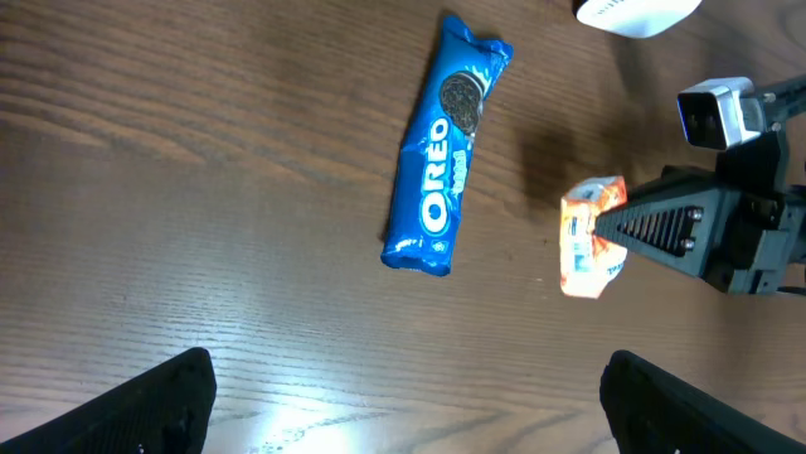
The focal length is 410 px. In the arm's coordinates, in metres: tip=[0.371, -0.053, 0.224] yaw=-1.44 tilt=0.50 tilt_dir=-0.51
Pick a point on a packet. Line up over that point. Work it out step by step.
Packet: pixel (446, 143)
Going straight down, the gripper lands at: (311, 254)
Offset right in the picture ≈ 0.097 m
Offset up in the picture ≈ 0.085 m
Picture right, in the arm's axes = (cos(yaw), sin(yaw)) = (cos(-1.44), sin(-1.44)) = (0.130, -0.991)
Picture up, in the arm's axes = (-sin(yaw), cos(yaw)) = (0.991, 0.130)
Move = offset right × picture right + offset up × picture up = 0.097 × (0.130, -0.991) + 0.085 × (0.991, 0.130) = (0.097, -0.085) m
New position = tip + move = (0.371, -0.053) + (0.097, -0.085) = (0.468, -0.138) m
Distance to move = √(0.097² + (-0.085)²) = 0.129 m
Lined up before moving (within 0.02 m)? 0.129 ≥ 0.02, so no
